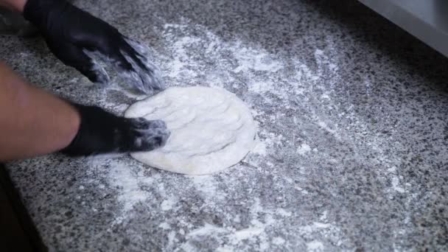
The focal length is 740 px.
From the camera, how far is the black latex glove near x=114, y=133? 127 centimeters
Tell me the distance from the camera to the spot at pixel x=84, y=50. 143 centimeters
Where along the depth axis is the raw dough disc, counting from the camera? 134 centimeters
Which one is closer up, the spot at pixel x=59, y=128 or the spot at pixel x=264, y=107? the spot at pixel x=59, y=128
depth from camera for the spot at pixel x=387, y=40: 159 centimeters
